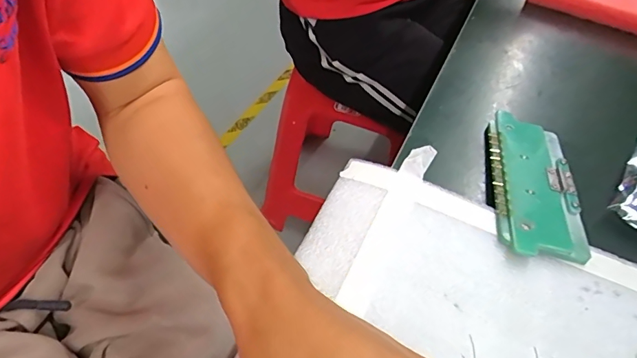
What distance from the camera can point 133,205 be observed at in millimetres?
394

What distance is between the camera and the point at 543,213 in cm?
31.1

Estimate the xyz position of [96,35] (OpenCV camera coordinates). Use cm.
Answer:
(-13.9, -9.0, 27.0)

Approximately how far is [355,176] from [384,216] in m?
0.04

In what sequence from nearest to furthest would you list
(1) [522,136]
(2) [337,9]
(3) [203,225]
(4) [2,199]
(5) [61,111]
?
(3) [203,225], (4) [2,199], (5) [61,111], (1) [522,136], (2) [337,9]

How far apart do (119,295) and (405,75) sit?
22.83 inches

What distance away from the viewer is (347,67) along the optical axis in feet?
2.48

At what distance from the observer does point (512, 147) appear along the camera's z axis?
1.192 ft

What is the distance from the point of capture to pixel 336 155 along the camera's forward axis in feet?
4.83

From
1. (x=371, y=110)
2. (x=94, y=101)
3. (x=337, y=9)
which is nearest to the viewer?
(x=94, y=101)

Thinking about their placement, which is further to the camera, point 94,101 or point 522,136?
point 522,136

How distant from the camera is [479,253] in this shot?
11.46 inches

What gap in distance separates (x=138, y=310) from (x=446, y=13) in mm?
806

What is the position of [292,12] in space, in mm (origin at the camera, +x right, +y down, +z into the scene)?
(-46, -297, 770)

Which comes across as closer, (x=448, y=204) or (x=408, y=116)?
(x=448, y=204)

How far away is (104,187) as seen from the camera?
404mm

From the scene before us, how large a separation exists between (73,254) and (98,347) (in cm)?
8.8

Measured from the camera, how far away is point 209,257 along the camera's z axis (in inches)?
8.74

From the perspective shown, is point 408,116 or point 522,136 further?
point 408,116

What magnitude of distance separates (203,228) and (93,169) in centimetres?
27.8

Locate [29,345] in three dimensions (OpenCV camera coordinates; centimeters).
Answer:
(-21.3, 12.3, 31.8)

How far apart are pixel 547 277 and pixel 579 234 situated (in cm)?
4.4

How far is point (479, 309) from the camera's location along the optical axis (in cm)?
26.6
